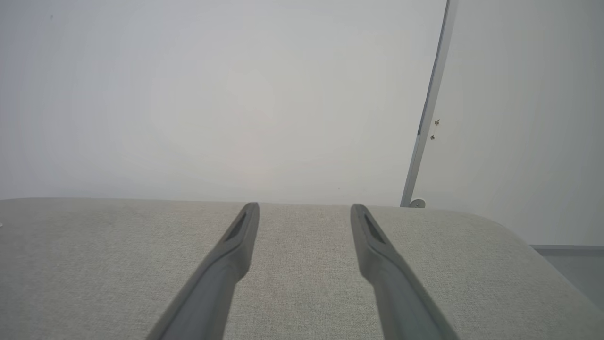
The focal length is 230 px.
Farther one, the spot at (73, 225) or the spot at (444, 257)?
spot at (73, 225)
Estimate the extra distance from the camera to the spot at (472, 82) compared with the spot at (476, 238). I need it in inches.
7.0
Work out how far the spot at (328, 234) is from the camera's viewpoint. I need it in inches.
13.7
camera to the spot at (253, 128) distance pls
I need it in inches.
21.1
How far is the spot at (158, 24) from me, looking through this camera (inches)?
17.8
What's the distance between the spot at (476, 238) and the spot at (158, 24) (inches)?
27.0
